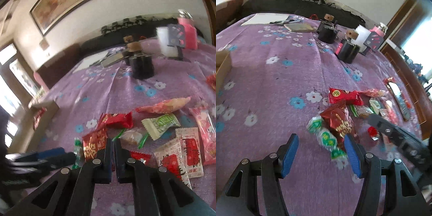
The point at column 389, row 157 is it farther from camera than the dark red snack packet at column 339, row 123? Yes or no?
yes
In this image, which is closer: the point at column 290, row 133 or the point at column 250, row 61?
point at column 290, row 133
Now find how far the point at column 339, row 169 is from the point at column 389, row 157. (in cm) Digits only.
13.0
What's the z-distance of the point at column 352, row 132 from the camera (cm)? Digits only.
13.8
What's the depth of the point at column 339, row 169 in this frame (cm)? Digits only.
12.5
